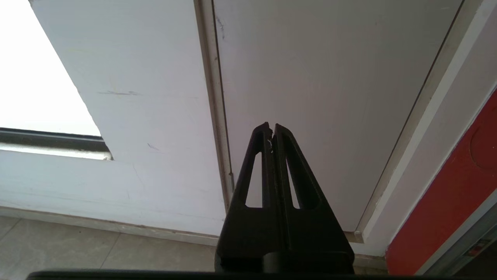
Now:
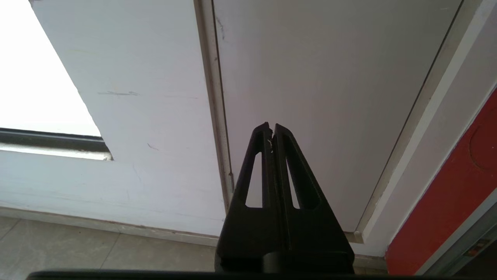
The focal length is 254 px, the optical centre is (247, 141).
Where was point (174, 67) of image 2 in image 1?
[174, 67]
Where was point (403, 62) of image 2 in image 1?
[403, 61]
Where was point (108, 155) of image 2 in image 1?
[108, 155]
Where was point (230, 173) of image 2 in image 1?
[230, 173]
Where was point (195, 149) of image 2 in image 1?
[195, 149]
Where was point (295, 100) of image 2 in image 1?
[295, 100]
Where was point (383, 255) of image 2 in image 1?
[383, 255]
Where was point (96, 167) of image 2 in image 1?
[96, 167]
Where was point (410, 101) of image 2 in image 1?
[410, 101]
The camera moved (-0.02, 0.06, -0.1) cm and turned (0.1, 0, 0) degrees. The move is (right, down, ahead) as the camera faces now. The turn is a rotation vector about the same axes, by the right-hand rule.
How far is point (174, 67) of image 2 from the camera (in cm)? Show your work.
Match in image 1: (174, 67)
Lens distortion: small
With the camera's turn undone = (174, 67) rotated by (-0.1, 0, 0) degrees = (174, 67)
Disparity in x = 174 − 174 = 0 px, too small to triangulate
Estimated depth ≈ 65.4 cm
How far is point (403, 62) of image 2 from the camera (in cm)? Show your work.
Match in image 1: (403, 61)
Lens distortion: small
With the camera's turn undone = (403, 61) rotated by (-0.1, 0, 0) degrees = (403, 61)
Disparity in y = 61 − 62 = -1 px, too small to triangulate
Estimated depth ≈ 58.5 cm
